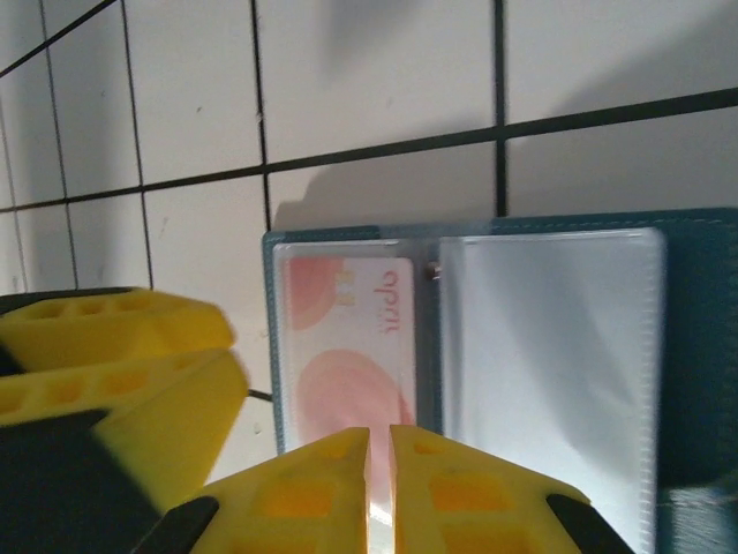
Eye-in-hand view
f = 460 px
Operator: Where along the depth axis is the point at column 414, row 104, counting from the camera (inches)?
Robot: 5.7 inches
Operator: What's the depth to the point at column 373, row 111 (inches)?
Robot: 6.1 inches
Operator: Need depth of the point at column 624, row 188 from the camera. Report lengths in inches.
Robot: 4.5 inches
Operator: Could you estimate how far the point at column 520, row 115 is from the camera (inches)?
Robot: 5.0 inches
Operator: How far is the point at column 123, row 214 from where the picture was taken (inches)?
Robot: 10.3 inches
